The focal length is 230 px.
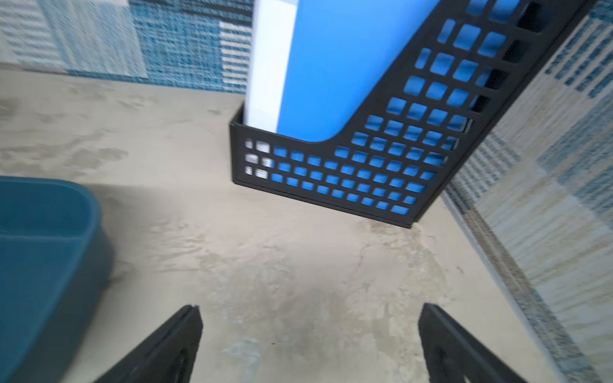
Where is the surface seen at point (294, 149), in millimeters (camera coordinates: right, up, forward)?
(-14, 46, 270)

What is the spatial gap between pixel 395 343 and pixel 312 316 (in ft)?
0.280

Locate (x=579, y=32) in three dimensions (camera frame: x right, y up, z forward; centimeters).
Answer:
(33.0, 17.9, 27.1)

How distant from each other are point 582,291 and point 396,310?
0.224m

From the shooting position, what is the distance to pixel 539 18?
16.6cm

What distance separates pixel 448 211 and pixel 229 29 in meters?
0.491

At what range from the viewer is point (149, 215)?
0.267 metres

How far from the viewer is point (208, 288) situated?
23.0 centimetres

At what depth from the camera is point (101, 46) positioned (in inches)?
16.42

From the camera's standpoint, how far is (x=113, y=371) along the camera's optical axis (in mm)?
64

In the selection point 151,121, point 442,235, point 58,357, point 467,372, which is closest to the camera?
point 467,372

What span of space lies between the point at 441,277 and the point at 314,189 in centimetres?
18.9

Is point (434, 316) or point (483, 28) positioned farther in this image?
point (483, 28)

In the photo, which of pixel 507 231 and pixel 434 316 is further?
pixel 507 231

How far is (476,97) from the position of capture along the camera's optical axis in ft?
0.691

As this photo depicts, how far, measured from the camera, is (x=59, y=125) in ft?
1.076

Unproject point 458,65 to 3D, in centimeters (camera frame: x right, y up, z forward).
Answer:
(12.5, 9.7, 18.6)

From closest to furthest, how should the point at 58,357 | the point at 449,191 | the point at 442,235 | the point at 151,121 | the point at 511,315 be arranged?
the point at 58,357
the point at 511,315
the point at 442,235
the point at 151,121
the point at 449,191

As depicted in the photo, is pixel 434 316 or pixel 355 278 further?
pixel 355 278

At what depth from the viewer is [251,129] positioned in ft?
0.852

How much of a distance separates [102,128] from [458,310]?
1.712 ft

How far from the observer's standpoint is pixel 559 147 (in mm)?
288

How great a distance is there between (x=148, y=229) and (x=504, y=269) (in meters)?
0.492
